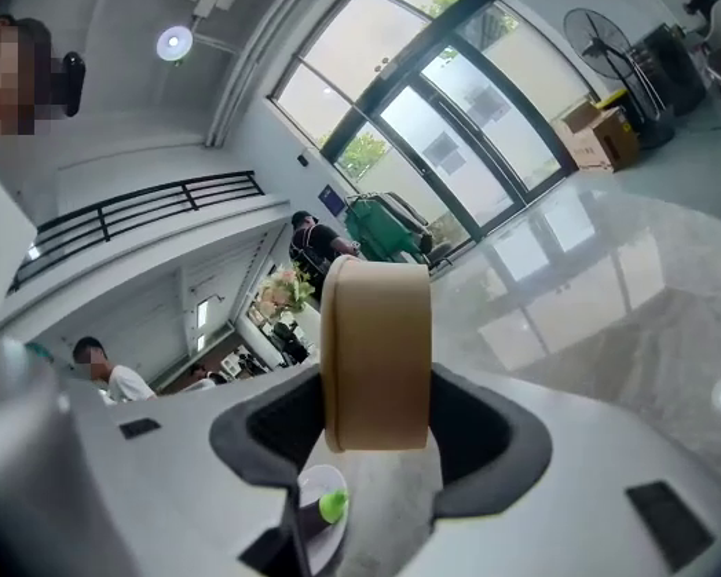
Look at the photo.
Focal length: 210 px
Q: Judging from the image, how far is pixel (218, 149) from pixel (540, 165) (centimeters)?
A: 525 cm
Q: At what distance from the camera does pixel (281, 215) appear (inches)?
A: 122 in
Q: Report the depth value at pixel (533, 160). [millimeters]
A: 1708 mm
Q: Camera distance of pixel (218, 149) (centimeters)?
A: 309 cm
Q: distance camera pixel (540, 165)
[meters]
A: 1.70 m
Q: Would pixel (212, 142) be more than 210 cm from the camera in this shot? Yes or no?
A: Yes
